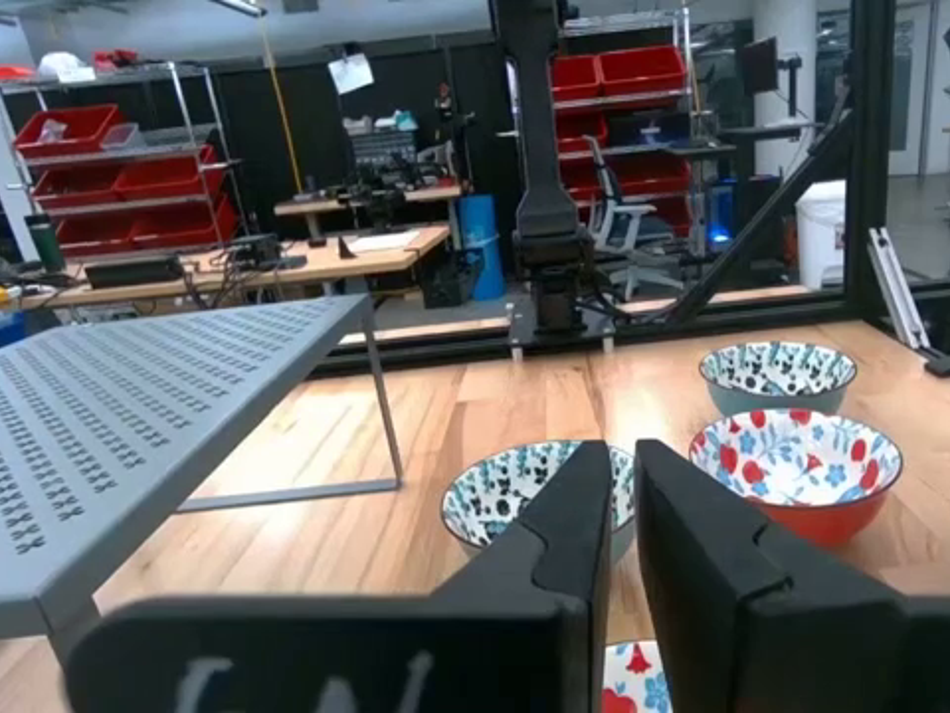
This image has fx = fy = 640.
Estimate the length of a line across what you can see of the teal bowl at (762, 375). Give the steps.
Real size ~ 11.3 cm
Edge pixels: (705, 379), (856, 376)
Apparent size = sqrt((856 - 705)**2 + (379 - 376)**2) = 151 px
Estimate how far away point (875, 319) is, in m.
0.74
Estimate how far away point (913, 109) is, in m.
4.26
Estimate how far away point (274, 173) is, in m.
4.81
